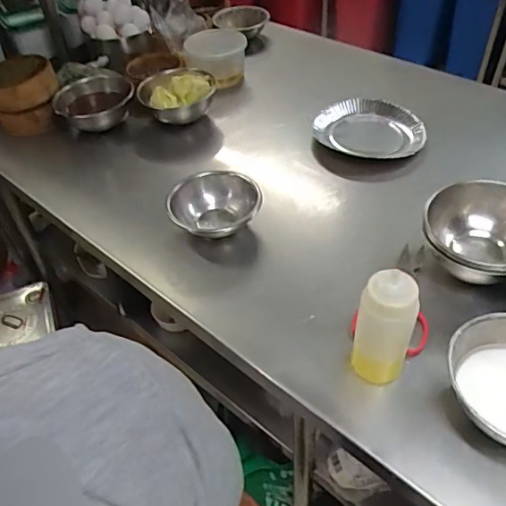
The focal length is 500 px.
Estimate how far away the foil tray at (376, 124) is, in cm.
101.9
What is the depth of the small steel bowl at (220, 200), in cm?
85.6
